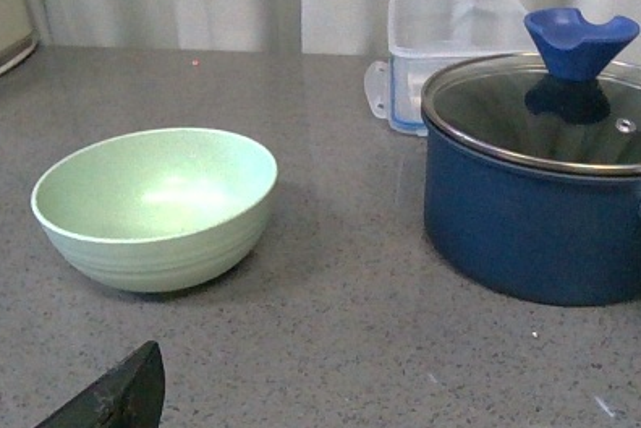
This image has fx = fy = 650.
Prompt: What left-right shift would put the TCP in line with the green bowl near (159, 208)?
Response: left: 14.1 cm

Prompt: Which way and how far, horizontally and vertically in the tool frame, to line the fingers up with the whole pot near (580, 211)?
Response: right: 9.7 cm and down: 8.6 cm

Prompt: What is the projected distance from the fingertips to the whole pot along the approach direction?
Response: 19.7 cm

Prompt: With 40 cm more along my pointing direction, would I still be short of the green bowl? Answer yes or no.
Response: no

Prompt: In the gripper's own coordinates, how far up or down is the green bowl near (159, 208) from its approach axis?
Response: down: 13.6 cm

